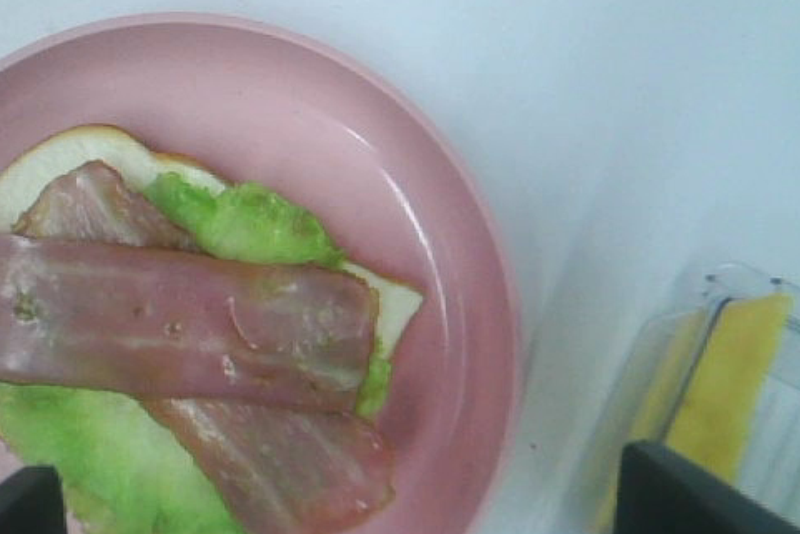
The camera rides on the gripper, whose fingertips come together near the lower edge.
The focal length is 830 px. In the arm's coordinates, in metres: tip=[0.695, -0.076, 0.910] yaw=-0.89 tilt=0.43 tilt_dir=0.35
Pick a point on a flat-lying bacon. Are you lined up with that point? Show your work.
Flat-lying bacon: at (102, 316)
Spot straight below the gripper: (254, 419)
Gap right in the image ≈ -0.044 m
Gap up in the image ≈ 0.029 m
Image right, in the arm's axes = (cos(yaw), sin(yaw)) = (cos(-0.89), sin(-0.89)) = (0.629, -0.777)
Image up, in the arm's axes = (-sin(yaw), cos(yaw)) = (0.777, 0.629)
Move = gap right × image right + gap up × image up = -0.044 × (0.629, -0.777) + 0.029 × (0.777, 0.629) = (-0.005, 0.052) m
Target = tip + move = (0.695, -0.076) + (-0.005, 0.052) = (0.690, -0.024) m
Distance to move = √((-0.005)² + 0.052²) = 0.052 m
Lined up (within 0.02 m)? 0.052 ≥ 0.02, so no
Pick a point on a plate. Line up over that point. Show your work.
Plate: at (256, 100)
Spot straight below the gripper: (254, 419)
Gap right in the image ≈ 0.001 m
Gap up in the image ≈ 0.101 m
Image right, in the arm's axes = (cos(yaw), sin(yaw)) = (cos(-0.89), sin(-0.89)) = (0.629, -0.777)
Image up, in the arm's axes = (-sin(yaw), cos(yaw)) = (0.777, 0.629)
Move = gap right × image right + gap up × image up = 0.001 × (0.629, -0.777) + 0.101 × (0.777, 0.629) = (0.079, 0.063) m
Target = tip + move = (0.695, -0.076) + (0.079, 0.063) = (0.774, -0.013) m
Distance to move = √(0.079² + 0.063²) = 0.101 m
Lined up already (within 0.02 m)? 0.101 ≥ 0.02, so no
